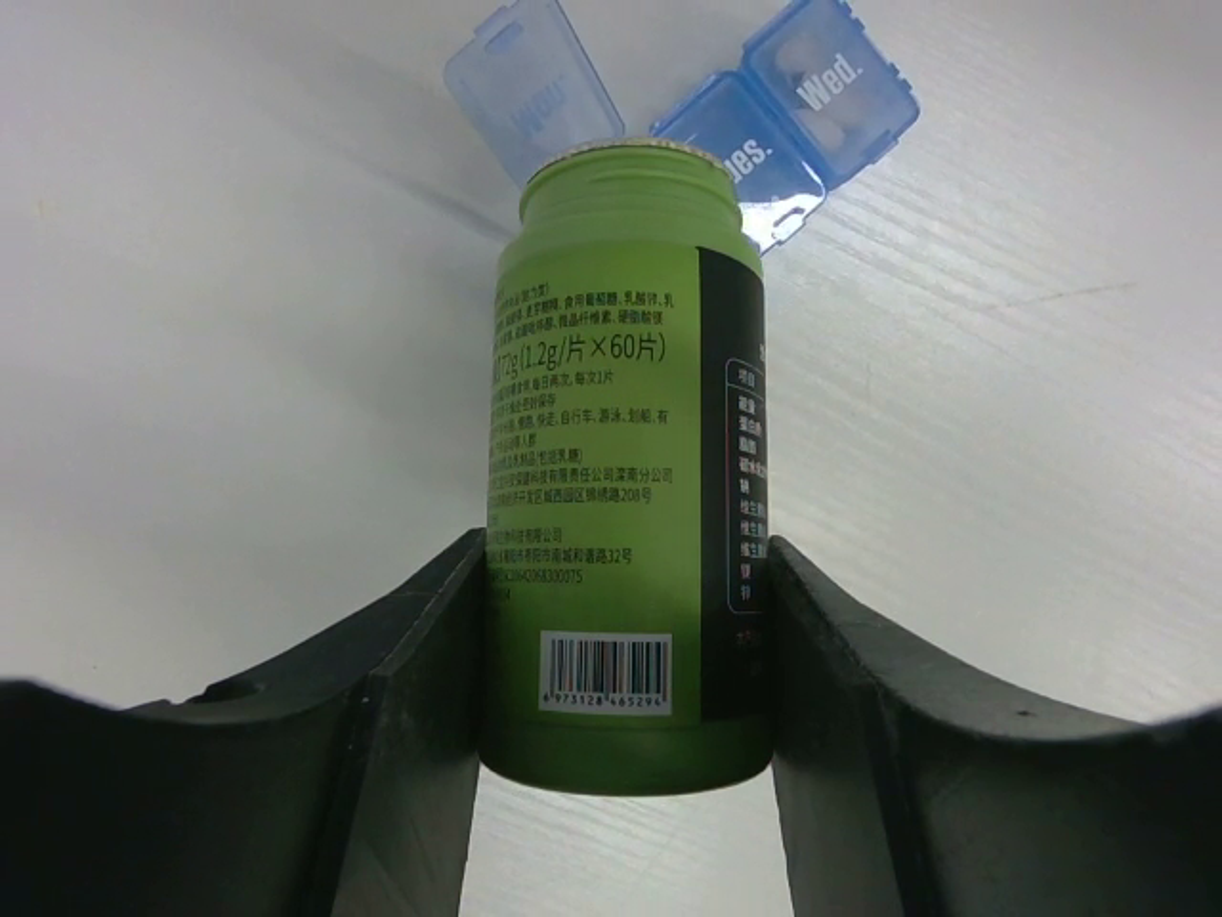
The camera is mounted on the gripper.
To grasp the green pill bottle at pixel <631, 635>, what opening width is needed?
0.044 m wide.
